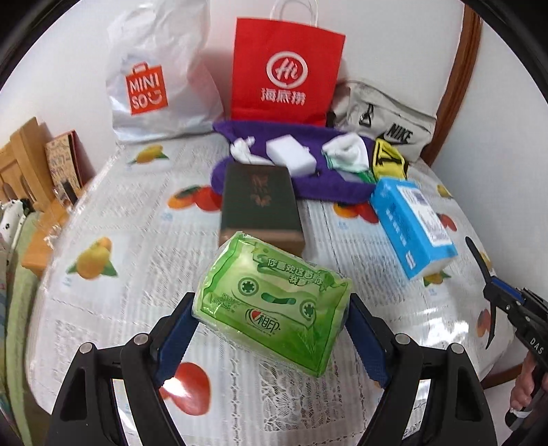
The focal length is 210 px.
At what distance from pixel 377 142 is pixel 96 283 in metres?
0.531

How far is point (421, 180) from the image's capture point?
18.49 inches

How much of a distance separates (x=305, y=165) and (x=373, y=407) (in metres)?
0.342

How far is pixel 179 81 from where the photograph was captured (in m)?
0.292

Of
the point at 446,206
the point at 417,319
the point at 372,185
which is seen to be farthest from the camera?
the point at 446,206

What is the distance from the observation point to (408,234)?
0.250 meters

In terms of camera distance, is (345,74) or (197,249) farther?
(345,74)

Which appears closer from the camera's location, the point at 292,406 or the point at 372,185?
the point at 292,406

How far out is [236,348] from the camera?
17.2cm

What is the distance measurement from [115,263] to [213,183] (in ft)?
0.572

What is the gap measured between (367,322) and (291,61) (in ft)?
1.546

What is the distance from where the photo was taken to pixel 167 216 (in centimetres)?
26.4

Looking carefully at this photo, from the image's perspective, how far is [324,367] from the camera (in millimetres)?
81

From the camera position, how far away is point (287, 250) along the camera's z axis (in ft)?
0.661

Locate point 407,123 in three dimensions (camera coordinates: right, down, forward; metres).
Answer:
(0.364, -0.280, 0.453)

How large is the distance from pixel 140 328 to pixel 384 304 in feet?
0.908

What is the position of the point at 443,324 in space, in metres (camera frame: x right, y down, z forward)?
(0.245, 0.139, 0.205)

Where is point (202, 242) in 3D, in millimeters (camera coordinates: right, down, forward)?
(-86, 23, 245)

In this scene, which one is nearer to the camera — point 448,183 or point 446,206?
point 446,206

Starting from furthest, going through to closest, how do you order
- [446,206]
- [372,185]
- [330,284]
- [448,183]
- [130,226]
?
[448,183], [446,206], [372,185], [130,226], [330,284]

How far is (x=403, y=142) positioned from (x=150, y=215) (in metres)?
0.611

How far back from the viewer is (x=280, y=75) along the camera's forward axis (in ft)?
1.234

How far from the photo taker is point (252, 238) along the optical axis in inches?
4.54
